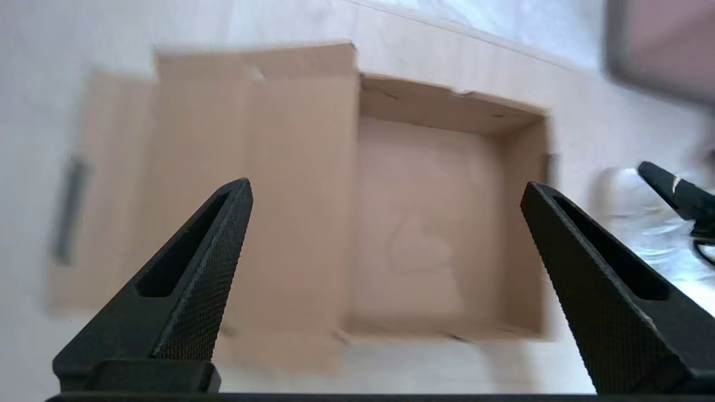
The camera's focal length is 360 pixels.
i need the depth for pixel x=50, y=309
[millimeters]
Approx. 506 millimeters
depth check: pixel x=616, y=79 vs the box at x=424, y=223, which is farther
Pixel x=616, y=79
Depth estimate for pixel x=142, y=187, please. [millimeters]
Approx. 549 millimeters
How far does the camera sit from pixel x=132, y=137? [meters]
Approx. 0.55 meters
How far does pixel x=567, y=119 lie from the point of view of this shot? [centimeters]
Approx. 72 centimeters
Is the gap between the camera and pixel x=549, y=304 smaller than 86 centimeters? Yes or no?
Yes
